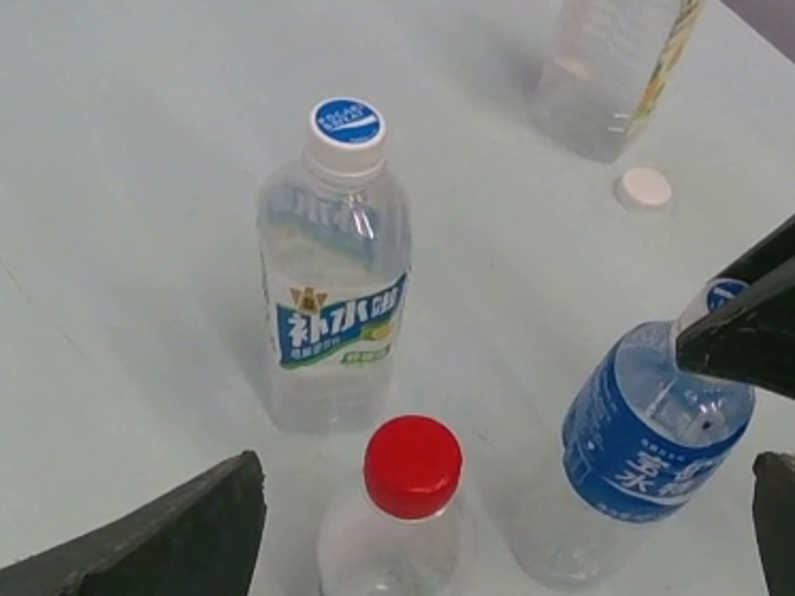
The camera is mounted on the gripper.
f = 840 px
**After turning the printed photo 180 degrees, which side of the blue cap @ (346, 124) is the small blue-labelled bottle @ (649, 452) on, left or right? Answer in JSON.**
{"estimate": "left"}

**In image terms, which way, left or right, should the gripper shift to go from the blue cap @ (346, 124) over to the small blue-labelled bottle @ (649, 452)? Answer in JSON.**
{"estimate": "right"}

